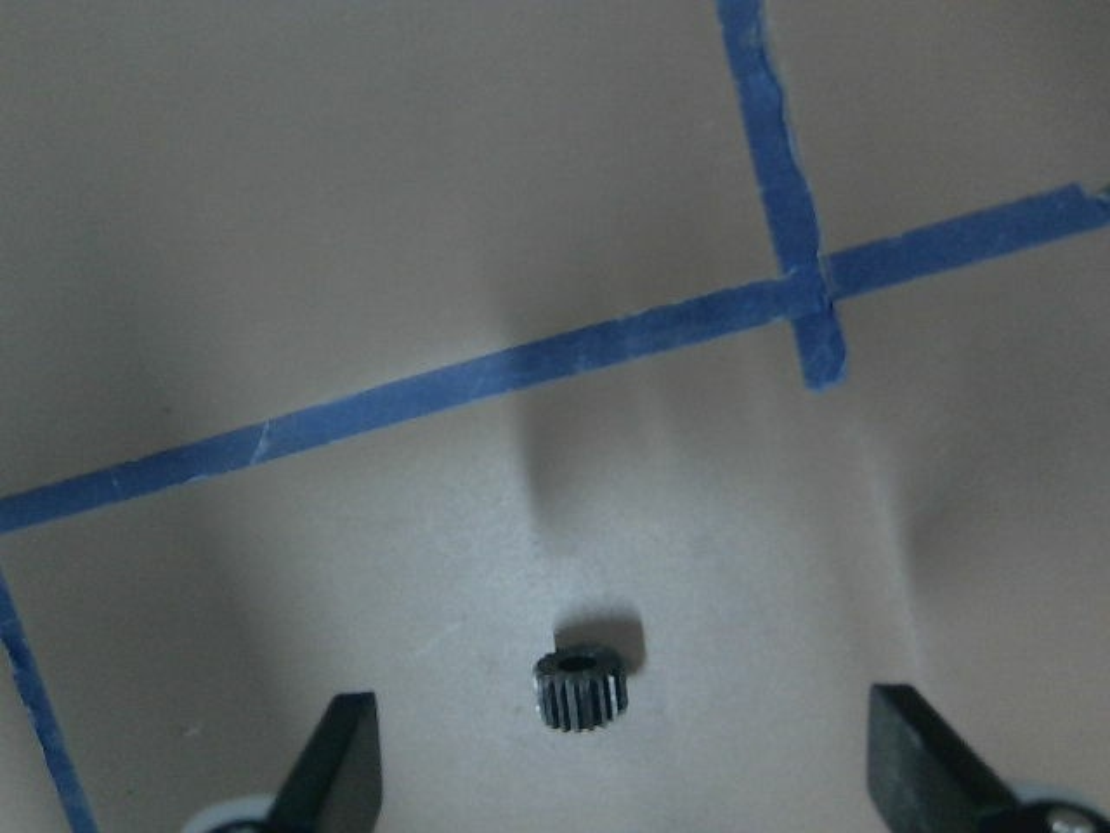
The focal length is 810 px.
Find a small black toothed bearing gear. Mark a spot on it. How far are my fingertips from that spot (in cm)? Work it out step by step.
Where the fingertips would meet: at (617, 707), depth ≈ 16.0 cm
Small black toothed bearing gear: at (580, 681), depth ≈ 18.7 cm
Forward = object depth - fingertip depth = 18.7 - 16.0 = 2.7 cm
Right of the fingertips ≈ -0.7 cm
Down from the fingertips ≈ 0.4 cm
Straight-line distance = sqrt(forward^2 + right^2 + down^2) = sqrt(2.7^2 + (-0.7)^2 + 0.4^2) = 2.8 cm
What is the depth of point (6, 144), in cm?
21.1
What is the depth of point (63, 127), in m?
0.21
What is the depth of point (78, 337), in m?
0.22
